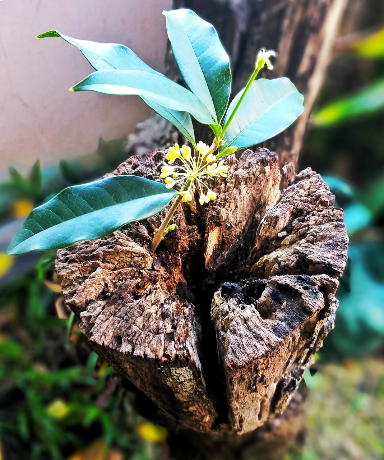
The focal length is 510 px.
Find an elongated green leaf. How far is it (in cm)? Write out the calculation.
Location: (90, 213)
Edges: (7, 250), (171, 189)
Apparent size = √((171 − 7)² + (250 − 189)²) = 175 px
Real size ≈ 7.2 cm
Distance from the camera = focal length × real size ÷ apparent size = 510 × 7.2 ÷ 175 = 21.0 cm
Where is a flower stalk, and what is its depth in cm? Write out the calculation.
Location: (200, 161)
Edges: (150, 248), (270, 51)
Apparent size = √((270 − 150)² + (248 − 51)²) = 231 px
Real size ≈ 10.1 cm
Distance from the camera = focal length × real size ÷ apparent size = 510 × 10.1 ÷ 231 = 22.3 cm
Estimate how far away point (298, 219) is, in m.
0.234
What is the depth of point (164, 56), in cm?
25.9
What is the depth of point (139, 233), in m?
0.238
